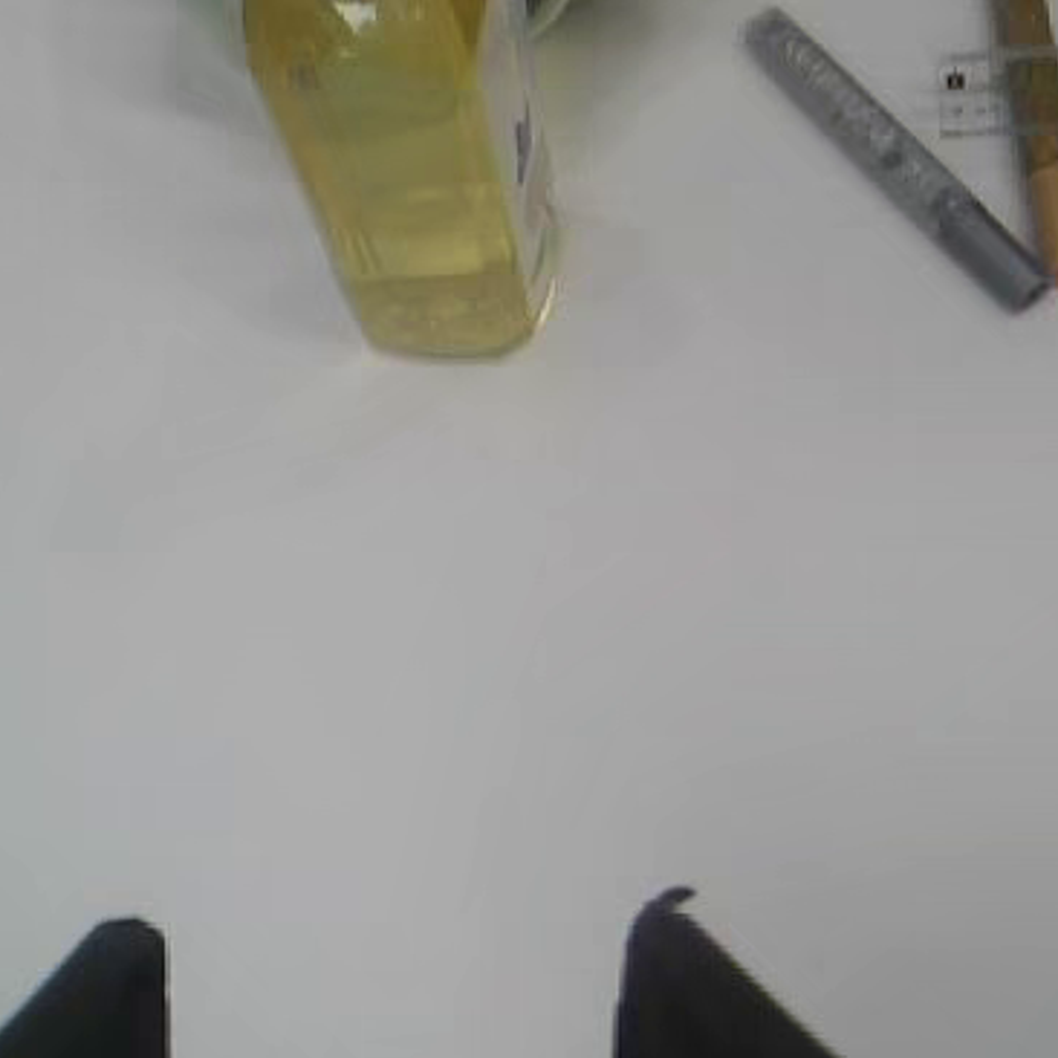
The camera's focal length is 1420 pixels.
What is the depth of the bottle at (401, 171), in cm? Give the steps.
Real size ≈ 6.7 cm
Edge pixels: (305, 188), (544, 148)
Size in pixels = √((544 - 305)² + (188 - 148)²) = 242 px
Depth = focal length · real size / size in pixels = 1420 · 6.7 / 242 = 39.3 cm
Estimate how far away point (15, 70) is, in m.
0.525
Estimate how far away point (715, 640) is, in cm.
39.4
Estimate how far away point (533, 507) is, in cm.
42.0
